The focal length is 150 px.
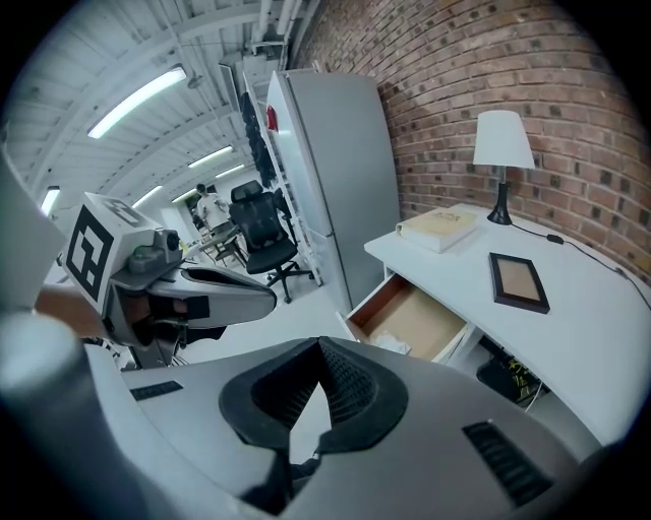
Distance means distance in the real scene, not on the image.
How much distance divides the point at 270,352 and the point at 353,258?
88.7cm

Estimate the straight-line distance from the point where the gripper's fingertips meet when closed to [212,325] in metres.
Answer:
0.088

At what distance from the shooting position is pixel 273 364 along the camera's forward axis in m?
0.068

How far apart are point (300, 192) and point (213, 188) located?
17.142ft

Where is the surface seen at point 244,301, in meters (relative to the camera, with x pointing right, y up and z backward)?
(-0.068, -0.034, -0.121)

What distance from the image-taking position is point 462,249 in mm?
321

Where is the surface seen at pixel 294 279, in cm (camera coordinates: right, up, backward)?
(-34.9, -21.8, -176.3)

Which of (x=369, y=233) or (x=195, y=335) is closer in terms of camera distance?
(x=195, y=335)

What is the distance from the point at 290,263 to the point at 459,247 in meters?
1.850

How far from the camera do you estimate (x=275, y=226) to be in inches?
64.43

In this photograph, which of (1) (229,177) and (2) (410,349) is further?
(1) (229,177)

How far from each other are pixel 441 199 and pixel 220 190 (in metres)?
5.797

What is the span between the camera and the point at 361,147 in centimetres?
68.7

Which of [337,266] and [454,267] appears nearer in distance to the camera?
[454,267]

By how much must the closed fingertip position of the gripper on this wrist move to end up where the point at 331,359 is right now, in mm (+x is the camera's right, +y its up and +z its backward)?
(11, -10, 18)

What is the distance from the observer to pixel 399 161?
2.690 ft

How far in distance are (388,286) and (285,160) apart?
96.5 cm

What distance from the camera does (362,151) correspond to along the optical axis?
2.290ft

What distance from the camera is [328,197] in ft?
2.400

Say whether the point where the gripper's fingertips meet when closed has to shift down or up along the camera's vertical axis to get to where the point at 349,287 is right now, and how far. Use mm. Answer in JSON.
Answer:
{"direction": "down", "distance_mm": 128}

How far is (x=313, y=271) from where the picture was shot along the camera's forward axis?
1.497 metres

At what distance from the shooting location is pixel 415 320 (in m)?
0.457

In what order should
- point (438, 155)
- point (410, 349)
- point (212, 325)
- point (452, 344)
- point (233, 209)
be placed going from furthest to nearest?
point (233, 209) > point (438, 155) > point (410, 349) > point (452, 344) > point (212, 325)

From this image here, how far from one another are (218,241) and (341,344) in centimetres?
267.2

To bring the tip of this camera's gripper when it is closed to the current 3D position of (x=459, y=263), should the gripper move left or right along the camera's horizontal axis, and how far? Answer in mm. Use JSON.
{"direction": "right", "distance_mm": 315}

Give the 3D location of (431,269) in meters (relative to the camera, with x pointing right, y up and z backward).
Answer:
(0.241, -0.019, -0.306)

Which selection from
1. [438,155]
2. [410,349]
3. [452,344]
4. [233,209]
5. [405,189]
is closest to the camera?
[452,344]
